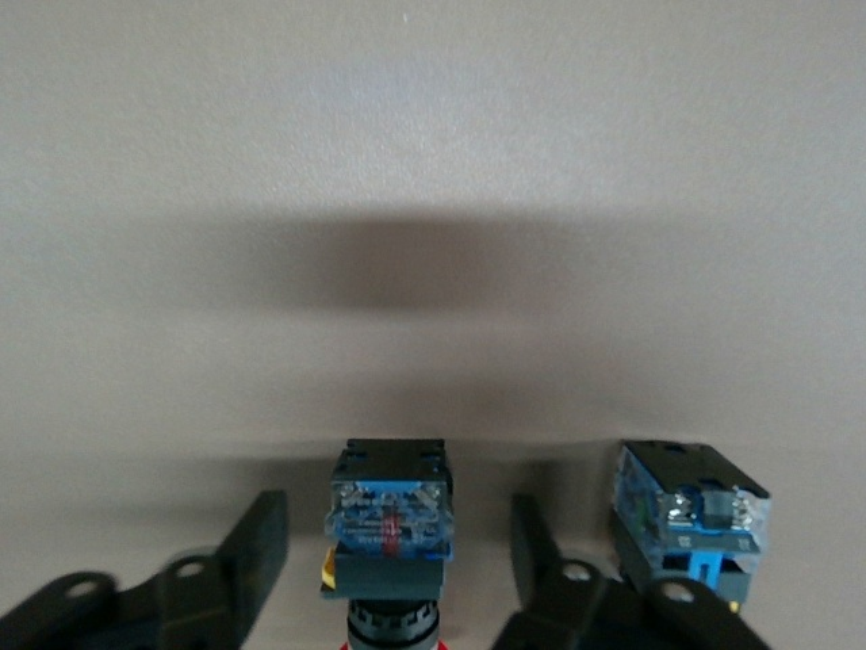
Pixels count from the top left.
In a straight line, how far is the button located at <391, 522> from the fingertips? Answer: The gap is 0.017 meters.
